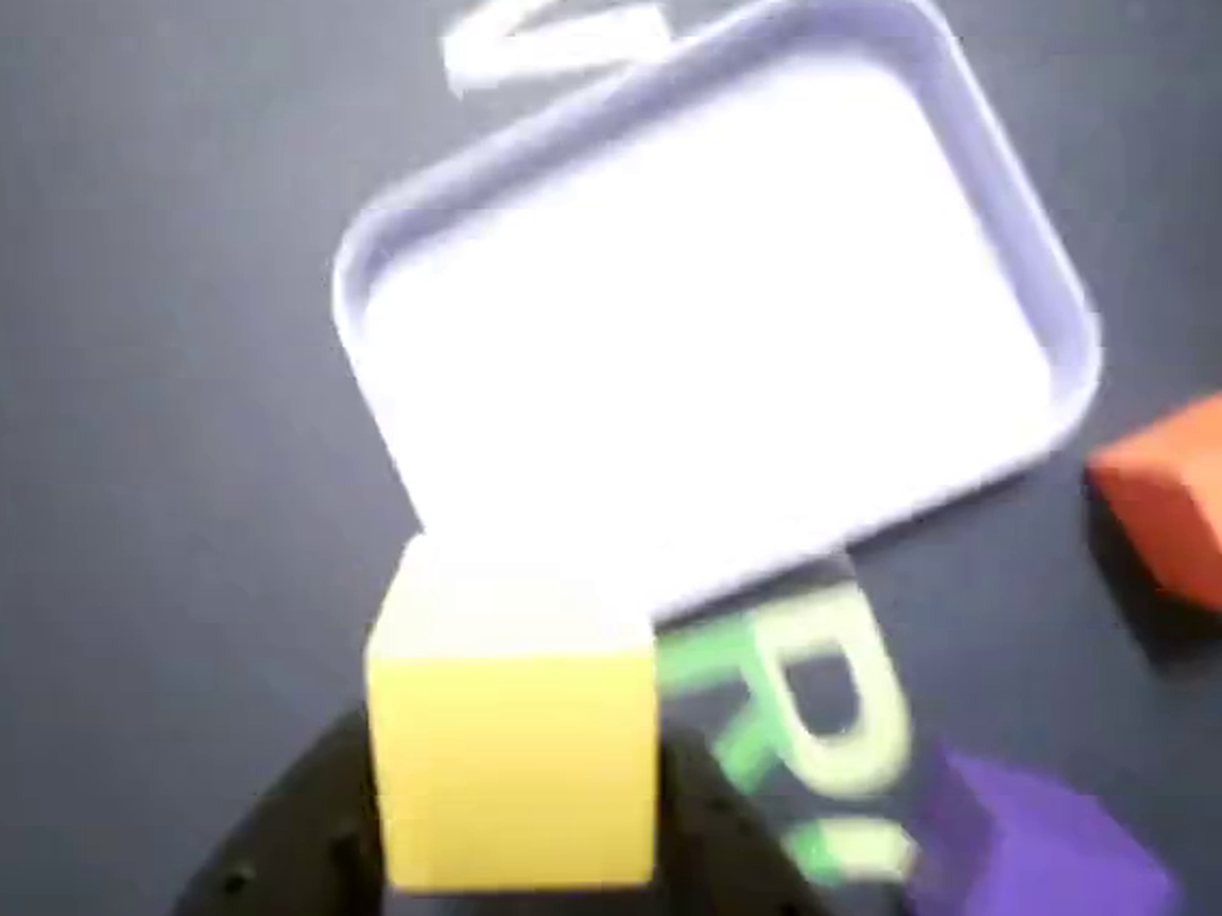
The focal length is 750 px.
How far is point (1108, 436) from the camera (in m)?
0.15
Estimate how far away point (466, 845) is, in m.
0.09
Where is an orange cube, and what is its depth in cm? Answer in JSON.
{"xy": [1169, 492], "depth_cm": 12.6}
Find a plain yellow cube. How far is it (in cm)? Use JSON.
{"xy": [514, 751], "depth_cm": 8.9}
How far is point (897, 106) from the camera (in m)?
0.15
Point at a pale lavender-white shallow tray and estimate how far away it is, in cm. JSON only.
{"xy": [1018, 266], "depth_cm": 14.6}
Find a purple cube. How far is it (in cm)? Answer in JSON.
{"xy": [1039, 856], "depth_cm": 12.1}
